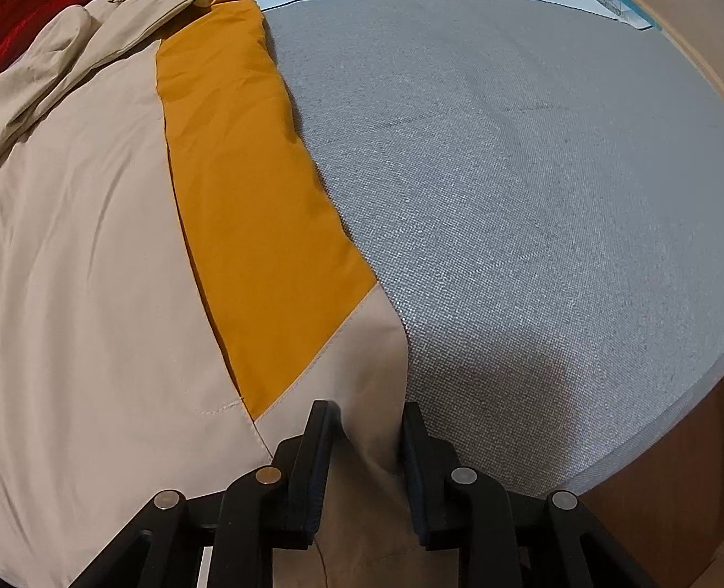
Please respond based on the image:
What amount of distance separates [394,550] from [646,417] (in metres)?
0.15

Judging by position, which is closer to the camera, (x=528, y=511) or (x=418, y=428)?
(x=528, y=511)

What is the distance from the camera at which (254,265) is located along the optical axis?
0.14 metres

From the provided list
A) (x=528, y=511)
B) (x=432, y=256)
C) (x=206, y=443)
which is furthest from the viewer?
(x=432, y=256)

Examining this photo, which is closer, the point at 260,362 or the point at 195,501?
the point at 195,501

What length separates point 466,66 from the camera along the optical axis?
190 millimetres

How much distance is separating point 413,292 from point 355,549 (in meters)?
0.11

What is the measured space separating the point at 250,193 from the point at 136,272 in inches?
2.76

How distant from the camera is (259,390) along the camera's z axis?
125mm

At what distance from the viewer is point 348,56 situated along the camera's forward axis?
0.19 metres

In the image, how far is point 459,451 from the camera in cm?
12.7

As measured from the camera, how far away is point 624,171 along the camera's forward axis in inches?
6.60

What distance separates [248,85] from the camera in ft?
0.53

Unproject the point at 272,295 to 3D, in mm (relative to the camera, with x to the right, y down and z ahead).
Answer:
(-36, 0, 135)

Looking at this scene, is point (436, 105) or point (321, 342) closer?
point (321, 342)

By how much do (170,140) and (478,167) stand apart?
0.17 meters

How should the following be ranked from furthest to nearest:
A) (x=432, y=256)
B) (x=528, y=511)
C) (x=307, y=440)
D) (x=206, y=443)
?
(x=432, y=256)
(x=206, y=443)
(x=307, y=440)
(x=528, y=511)

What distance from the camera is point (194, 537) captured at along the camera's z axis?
60 millimetres

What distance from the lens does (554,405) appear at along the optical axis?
0.430 ft

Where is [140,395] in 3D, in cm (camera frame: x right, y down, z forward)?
(-10.2, 4.4, 12.7)

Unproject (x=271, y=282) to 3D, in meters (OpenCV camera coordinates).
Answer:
(-0.037, -0.005, 0.136)

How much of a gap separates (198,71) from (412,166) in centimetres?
16.5

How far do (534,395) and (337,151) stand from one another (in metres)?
0.15
